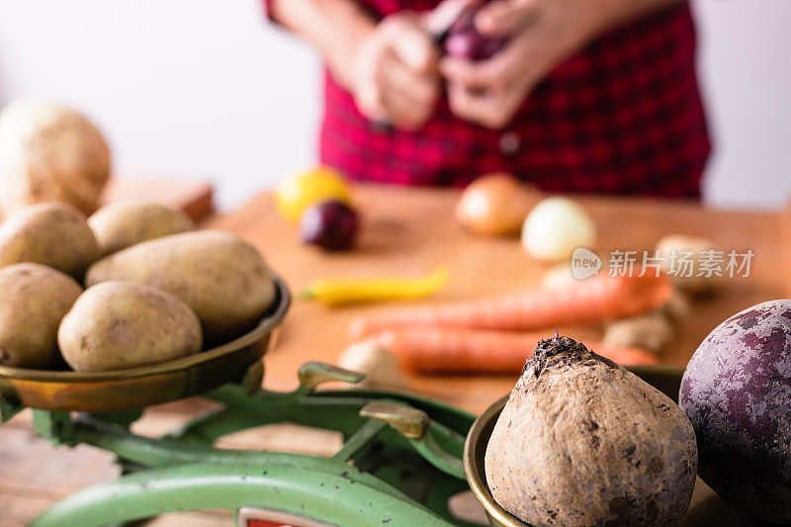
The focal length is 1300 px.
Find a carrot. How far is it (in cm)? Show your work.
Position in the image: (531, 306)
Edges: (350, 326), (670, 291)
Span in the image = sqrt((670 - 350)**2 + (326 - 291)**2) = 322 px
Physical span ~ 21.7 cm
Distance = focal length * physical span / span in the image = 1300 * 21.7 / 322 = 87.6 cm
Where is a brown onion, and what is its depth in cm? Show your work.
Position in the image: (495, 205)
Edges: (456, 217), (538, 192)
Span in the image = sqrt((538 - 456)**2 + (217 - 192)**2) = 86 px
Physical span ~ 6.7 cm
Distance = focal length * physical span / span in the image = 1300 * 6.7 / 86 = 101.3 cm
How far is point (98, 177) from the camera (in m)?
0.90
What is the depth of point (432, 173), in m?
1.15
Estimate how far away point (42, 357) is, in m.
0.63
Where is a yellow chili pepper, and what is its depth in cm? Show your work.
Position in the image: (374, 288)
Edges: (301, 294), (447, 282)
Span in the image = sqrt((447 - 301)**2 + (294 - 282)**2) = 146 px
Physical span ~ 10.6 cm
Distance = focal length * physical span / span in the image = 1300 * 10.6 / 146 = 94.4 cm
